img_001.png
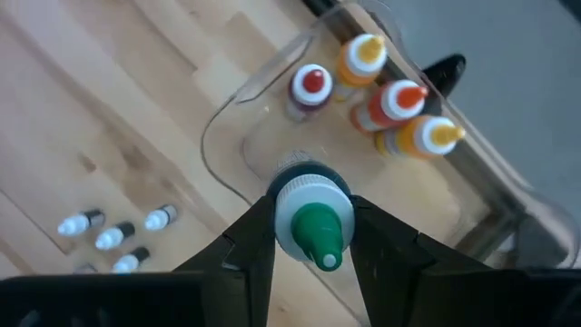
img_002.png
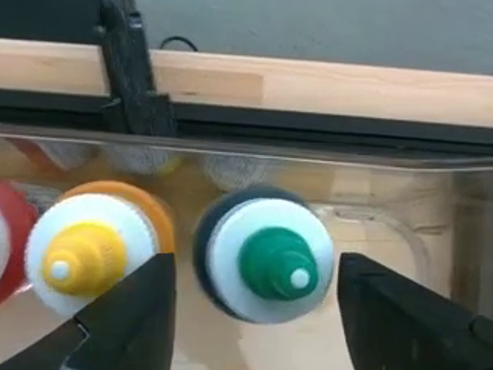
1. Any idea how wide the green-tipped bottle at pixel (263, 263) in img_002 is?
Roughly 0.015 metres.
